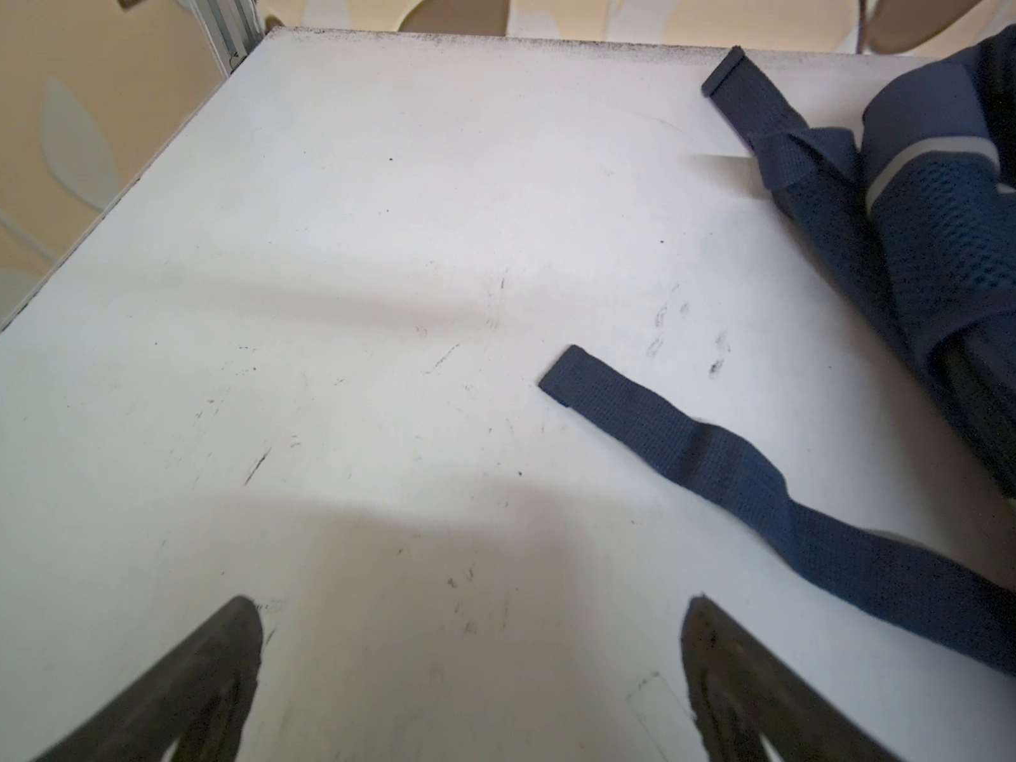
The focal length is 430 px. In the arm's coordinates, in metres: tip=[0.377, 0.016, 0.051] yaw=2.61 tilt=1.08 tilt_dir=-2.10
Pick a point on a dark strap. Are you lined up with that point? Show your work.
Dark strap: pixel (890, 578)
Where the gripper would land, going straight down: (471, 646)
Offset right in the picture ≈ 0.129 m
Offset up in the picture ≈ 0.015 m
Picture right, in the arm's axes = (cos(yaw), sin(yaw)) = (cos(2.61), sin(2.61)) = (-0.862, 0.507)
Picture up, in the arm's axes = (-sin(yaw), cos(yaw)) = (-0.507, -0.862)
Move = offset right × picture right + offset up × picture up = 0.129 × (-0.862, 0.507) + 0.015 × (-0.507, -0.862) = (-0.119, 0.052) m
New position = tip + move = (0.377, 0.016) + (-0.119, 0.052) = (0.258, 0.068) m
Length of the move = √((-0.119)² + 0.052²) = 0.130 m
Lined up (within 0.02 m)? 0.130 ≥ 0.02, so no
